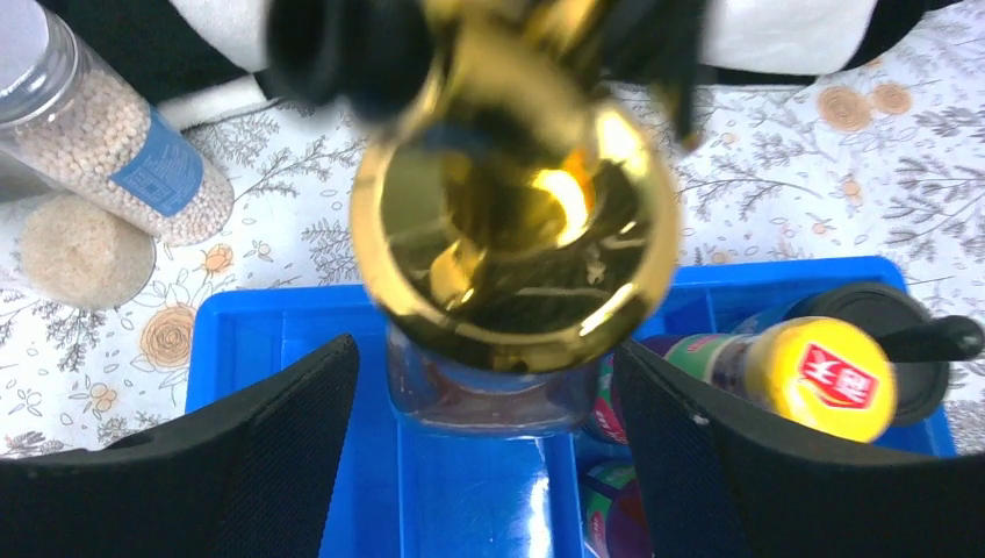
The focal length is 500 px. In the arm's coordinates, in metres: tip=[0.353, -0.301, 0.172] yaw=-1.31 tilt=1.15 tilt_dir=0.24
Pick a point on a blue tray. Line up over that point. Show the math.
Blue tray: at (267, 337)
Going straight down, the gripper lands at: (479, 386)
Gap right in the picture ≈ -0.119 m
Gap up in the picture ≈ 0.023 m
Picture right, in the arm's axes = (cos(yaw), sin(yaw)) = (cos(-1.31), sin(-1.31)) = (0.258, -0.966)
Picture up, in the arm's axes = (-sin(yaw), cos(yaw)) = (0.966, 0.258)
Move = gap right · picture right + gap up · picture up = -0.119 · (0.258, -0.966) + 0.023 · (0.966, 0.258) = (-0.008, 0.121) m
Goal = tip + move = (0.353, -0.301) + (-0.008, 0.121) = (0.345, -0.180) m
Length of the move = √((-0.008)² + 0.121²) = 0.121 m
Lined up before the move (within 0.02 m)? 0.121 ≥ 0.02, so no
